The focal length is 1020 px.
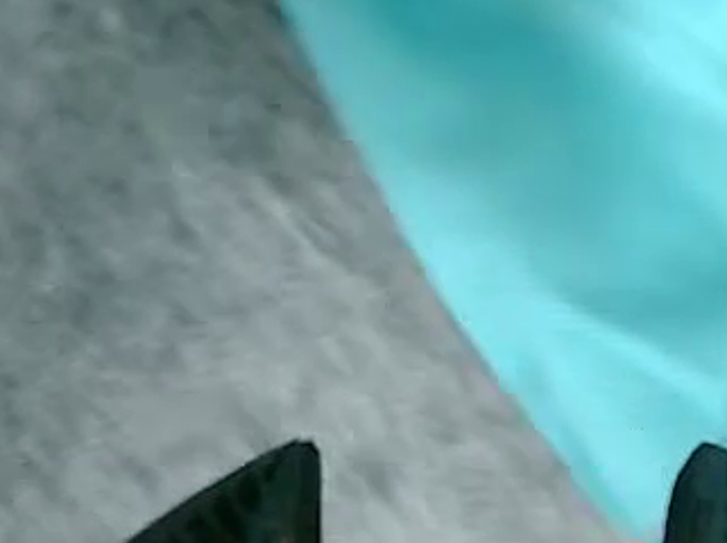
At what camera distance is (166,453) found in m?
0.18

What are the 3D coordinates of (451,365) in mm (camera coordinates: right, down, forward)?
(16, 17, 184)

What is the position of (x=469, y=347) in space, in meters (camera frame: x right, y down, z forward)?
(0.019, 0.014, 0.184)

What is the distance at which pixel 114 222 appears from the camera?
0.590 ft

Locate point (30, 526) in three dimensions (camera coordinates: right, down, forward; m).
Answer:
(-0.057, 0.044, 0.180)

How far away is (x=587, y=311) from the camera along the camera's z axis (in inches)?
6.58

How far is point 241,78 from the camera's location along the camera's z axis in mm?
180

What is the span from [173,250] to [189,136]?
20 millimetres

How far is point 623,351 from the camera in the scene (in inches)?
6.59

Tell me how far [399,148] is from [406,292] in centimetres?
2.8

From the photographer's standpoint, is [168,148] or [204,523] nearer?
[204,523]

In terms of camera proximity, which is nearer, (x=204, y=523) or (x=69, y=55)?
(x=204, y=523)

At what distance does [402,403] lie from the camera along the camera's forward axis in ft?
0.60

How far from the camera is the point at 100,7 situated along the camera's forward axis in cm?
17.8

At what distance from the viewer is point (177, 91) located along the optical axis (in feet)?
0.59

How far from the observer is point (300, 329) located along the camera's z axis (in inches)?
7.16

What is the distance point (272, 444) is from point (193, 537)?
0.07 metres

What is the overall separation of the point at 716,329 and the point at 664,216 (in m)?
0.02

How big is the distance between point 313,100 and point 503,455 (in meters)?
0.07

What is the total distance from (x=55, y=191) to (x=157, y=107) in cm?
2.2
